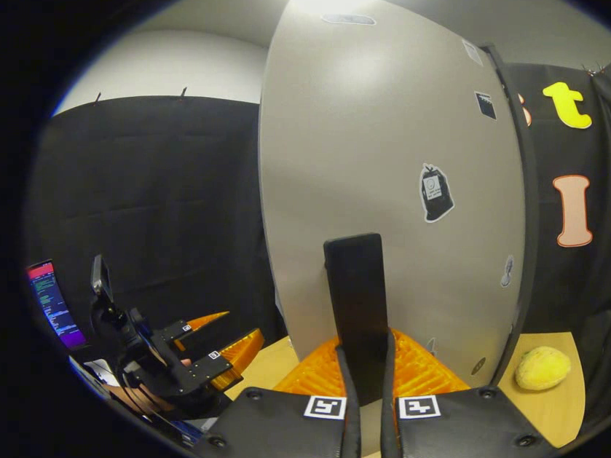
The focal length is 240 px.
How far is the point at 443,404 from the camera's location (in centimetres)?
4.9

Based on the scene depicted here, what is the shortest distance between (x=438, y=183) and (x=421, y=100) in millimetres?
93

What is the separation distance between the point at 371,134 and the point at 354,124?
0.62 inches

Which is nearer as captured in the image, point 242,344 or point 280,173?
point 280,173

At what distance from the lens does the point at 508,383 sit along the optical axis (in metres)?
0.306

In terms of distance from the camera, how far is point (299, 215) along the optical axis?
0.455ft

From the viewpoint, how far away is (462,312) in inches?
7.85

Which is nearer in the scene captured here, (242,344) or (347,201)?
(347,201)

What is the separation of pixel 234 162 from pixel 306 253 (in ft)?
3.549

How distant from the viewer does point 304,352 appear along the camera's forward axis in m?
0.142

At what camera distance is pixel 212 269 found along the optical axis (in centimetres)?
104.9

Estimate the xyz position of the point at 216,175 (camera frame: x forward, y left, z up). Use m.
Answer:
(1.050, 0.441, 0.285)

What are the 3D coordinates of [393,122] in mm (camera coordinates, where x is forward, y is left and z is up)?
(157, -63, 96)

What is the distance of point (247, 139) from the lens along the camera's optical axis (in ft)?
3.640

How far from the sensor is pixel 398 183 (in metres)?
0.161

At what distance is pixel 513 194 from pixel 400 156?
0.207m

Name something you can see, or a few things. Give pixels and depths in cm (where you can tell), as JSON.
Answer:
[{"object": "table", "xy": [561, 411]}, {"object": "black door handle", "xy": [355, 287], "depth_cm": 12.1}, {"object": "lit screen", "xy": [52, 305]}]

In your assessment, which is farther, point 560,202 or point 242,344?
point 560,202
